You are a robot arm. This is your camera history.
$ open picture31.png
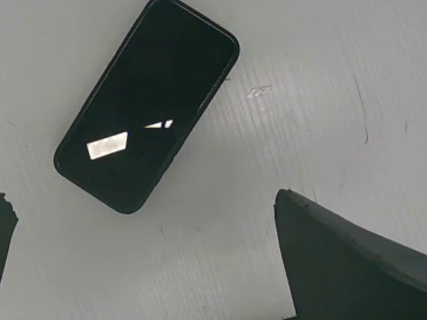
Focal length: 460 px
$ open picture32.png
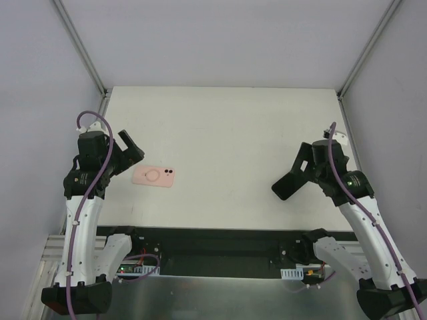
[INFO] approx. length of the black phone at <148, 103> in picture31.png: 149 millimeters
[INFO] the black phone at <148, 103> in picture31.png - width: 74 millimeters
